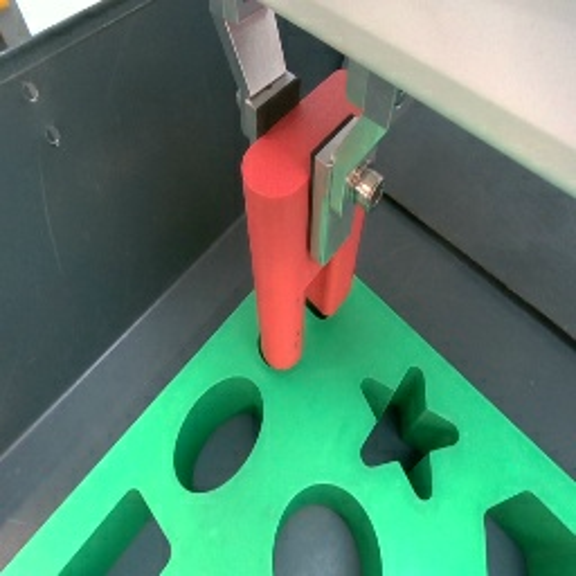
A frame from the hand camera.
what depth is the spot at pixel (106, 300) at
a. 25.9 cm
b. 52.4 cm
a
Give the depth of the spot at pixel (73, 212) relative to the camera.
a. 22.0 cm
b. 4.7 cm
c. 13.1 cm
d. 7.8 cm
a
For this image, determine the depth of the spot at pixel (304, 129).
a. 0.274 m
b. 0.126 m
b
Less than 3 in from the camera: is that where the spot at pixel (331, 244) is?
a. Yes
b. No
b
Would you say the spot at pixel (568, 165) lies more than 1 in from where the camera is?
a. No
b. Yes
b
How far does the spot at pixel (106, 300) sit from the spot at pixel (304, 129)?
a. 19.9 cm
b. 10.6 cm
a
